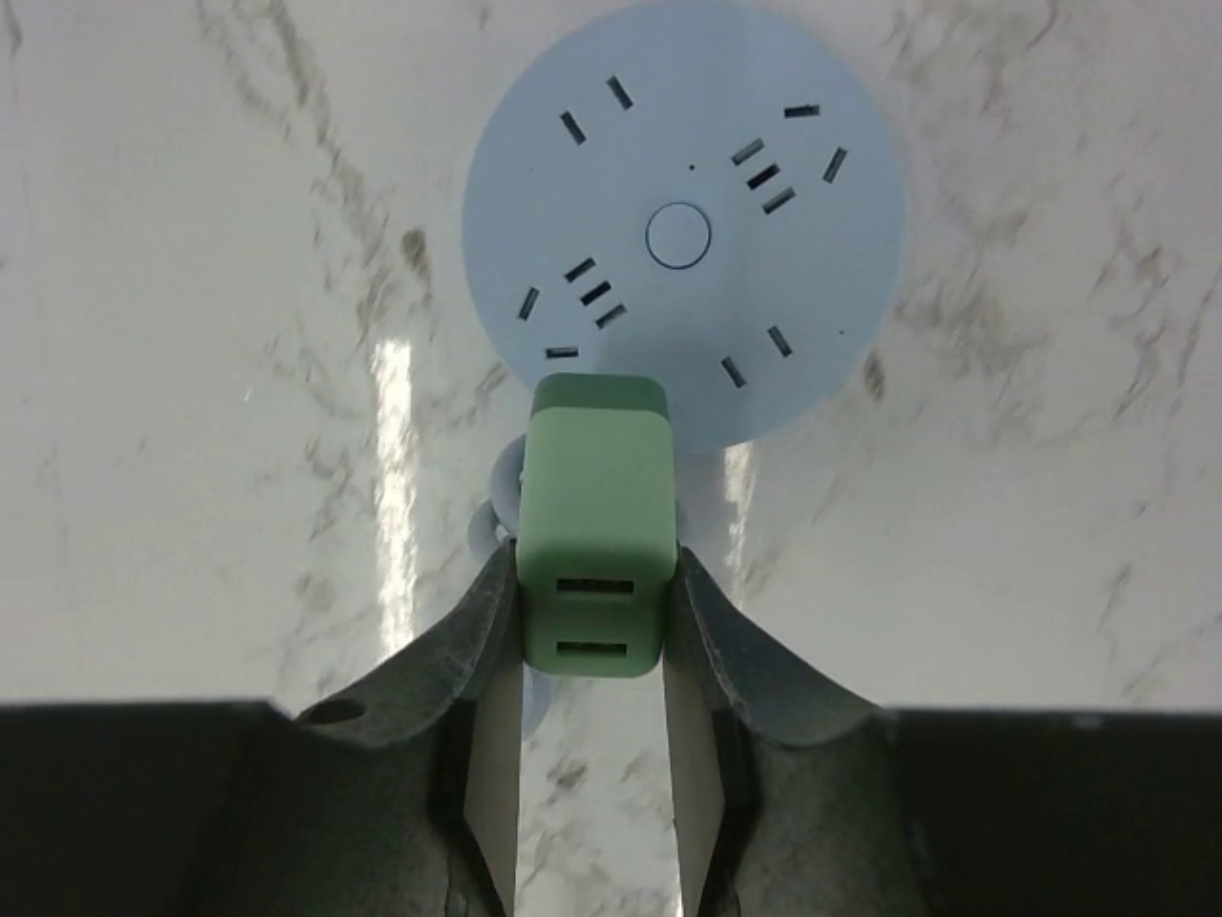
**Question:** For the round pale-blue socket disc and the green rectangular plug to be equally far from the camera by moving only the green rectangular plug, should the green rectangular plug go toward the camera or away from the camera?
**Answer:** away from the camera

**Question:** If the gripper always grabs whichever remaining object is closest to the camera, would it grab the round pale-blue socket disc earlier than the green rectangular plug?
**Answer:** no

